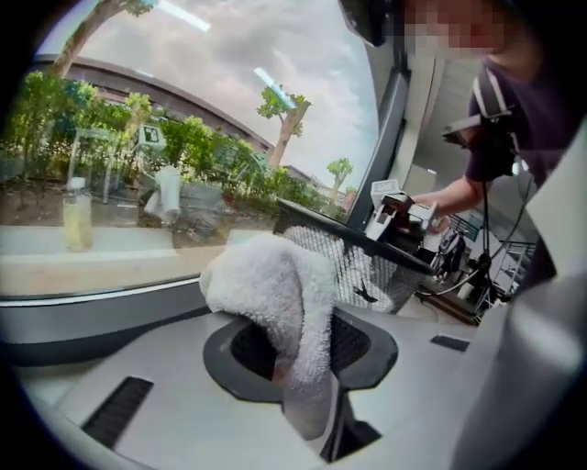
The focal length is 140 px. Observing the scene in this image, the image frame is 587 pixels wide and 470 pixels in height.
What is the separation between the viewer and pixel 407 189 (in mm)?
1543

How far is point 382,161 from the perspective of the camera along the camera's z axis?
0.922m

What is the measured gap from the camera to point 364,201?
3.270ft

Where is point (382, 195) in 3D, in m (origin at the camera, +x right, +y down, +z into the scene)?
(0.191, -0.087, 0.275)

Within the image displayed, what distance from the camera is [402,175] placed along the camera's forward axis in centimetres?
155.2

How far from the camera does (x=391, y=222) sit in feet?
0.832

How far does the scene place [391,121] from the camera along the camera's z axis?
848mm

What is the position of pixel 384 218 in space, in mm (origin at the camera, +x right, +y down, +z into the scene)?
(177, -30, 249)

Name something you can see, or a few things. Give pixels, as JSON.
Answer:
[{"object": "white cloth", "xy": [271, 294]}]

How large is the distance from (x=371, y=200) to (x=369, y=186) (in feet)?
0.360

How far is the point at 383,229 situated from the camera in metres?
0.246

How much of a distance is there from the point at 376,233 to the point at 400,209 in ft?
0.249

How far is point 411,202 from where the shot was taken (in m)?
0.235
